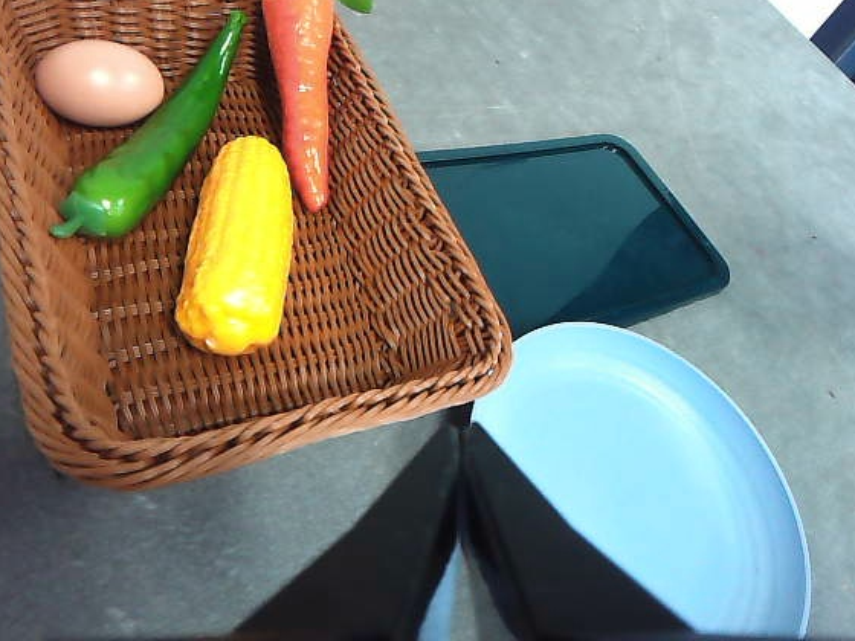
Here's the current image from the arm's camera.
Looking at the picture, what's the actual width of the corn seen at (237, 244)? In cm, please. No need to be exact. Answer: ~5cm
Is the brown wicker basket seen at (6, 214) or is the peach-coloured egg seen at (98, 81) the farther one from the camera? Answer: The peach-coloured egg
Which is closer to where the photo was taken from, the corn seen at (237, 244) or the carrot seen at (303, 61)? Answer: The corn
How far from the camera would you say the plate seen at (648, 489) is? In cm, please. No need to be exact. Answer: ~39cm
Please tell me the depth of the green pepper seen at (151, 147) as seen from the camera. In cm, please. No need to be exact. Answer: ~34cm
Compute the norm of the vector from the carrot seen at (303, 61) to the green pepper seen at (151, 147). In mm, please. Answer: ~101mm
